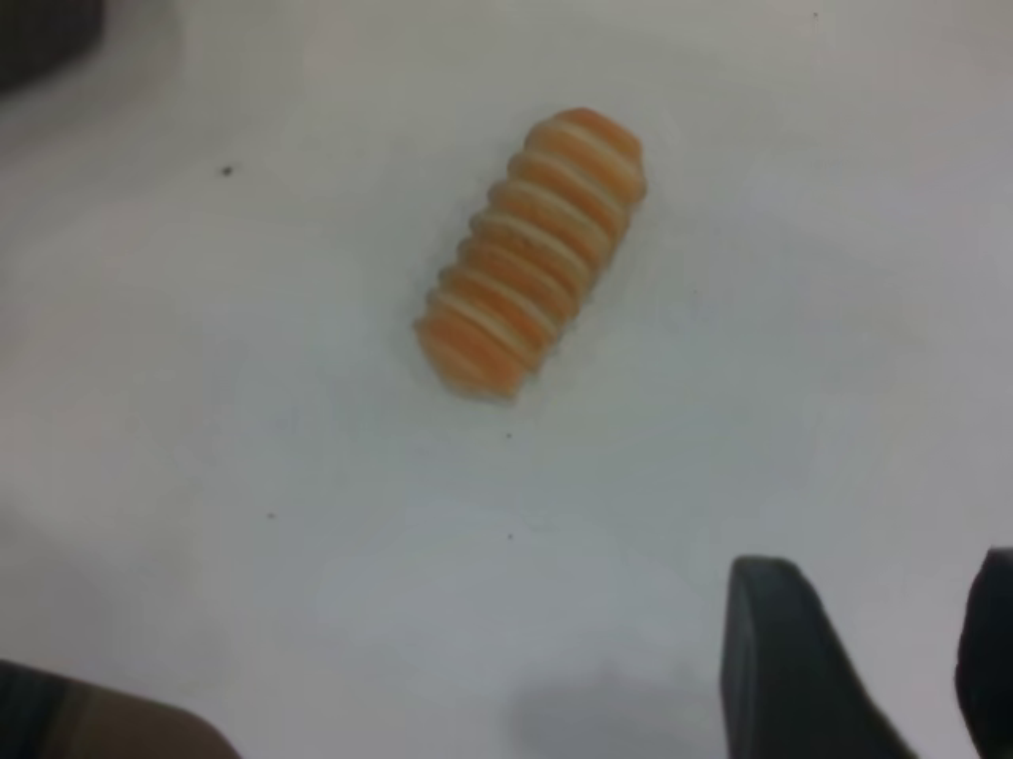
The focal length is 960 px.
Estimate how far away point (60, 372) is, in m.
0.440
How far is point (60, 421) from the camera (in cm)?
43.4
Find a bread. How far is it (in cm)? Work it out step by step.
Pixel: (532, 253)
Endpoints: (450, 384), (616, 122)
Apparent span = sqrt((616 - 450)^2 + (384 - 122)^2) = 310 px
Real span ≈ 14.4 cm
Depth = focal length * real span / apparent span = 960 * 14.4 / 310 = 44.6 cm
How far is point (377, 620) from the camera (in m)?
0.413
